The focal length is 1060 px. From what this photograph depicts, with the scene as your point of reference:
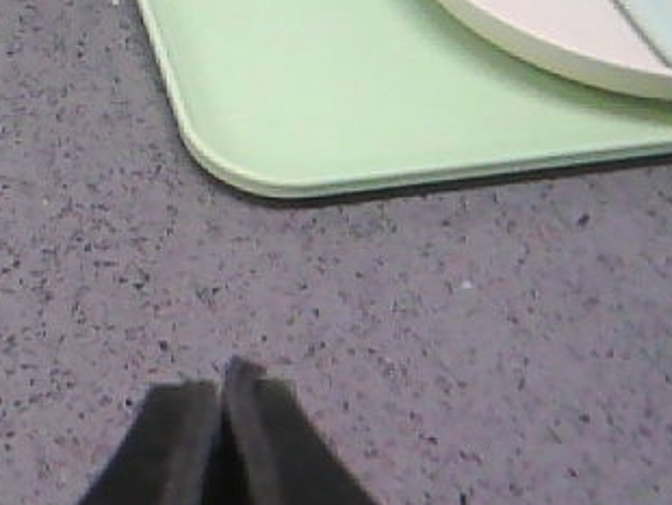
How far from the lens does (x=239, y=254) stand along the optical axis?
32.3 cm

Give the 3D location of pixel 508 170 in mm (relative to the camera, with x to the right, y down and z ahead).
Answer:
(56, -27, 358)

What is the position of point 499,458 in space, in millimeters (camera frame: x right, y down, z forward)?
(43, 54, 292)

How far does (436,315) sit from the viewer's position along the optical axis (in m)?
0.321

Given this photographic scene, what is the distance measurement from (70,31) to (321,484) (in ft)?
1.040

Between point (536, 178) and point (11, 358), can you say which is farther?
point (536, 178)

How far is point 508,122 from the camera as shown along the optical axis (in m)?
0.381

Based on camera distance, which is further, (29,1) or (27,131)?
(29,1)

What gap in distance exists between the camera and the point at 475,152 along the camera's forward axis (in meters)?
0.368

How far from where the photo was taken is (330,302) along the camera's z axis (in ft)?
1.042

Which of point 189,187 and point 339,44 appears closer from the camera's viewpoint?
point 189,187

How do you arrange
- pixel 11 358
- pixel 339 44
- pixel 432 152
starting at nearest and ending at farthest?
1. pixel 11 358
2. pixel 432 152
3. pixel 339 44

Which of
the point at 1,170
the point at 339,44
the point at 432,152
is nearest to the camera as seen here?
the point at 1,170

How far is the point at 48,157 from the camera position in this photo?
0.336m

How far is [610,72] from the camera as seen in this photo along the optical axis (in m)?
0.377

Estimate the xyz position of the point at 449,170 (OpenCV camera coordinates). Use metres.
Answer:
(0.036, -0.027, 0.346)

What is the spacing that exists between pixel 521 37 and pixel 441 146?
52mm

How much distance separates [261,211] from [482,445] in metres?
0.099

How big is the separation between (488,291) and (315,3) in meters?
0.147

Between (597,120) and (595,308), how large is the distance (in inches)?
3.41

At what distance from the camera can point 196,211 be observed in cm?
33.2

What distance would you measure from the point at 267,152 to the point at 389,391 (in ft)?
0.312

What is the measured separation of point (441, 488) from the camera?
0.284 meters
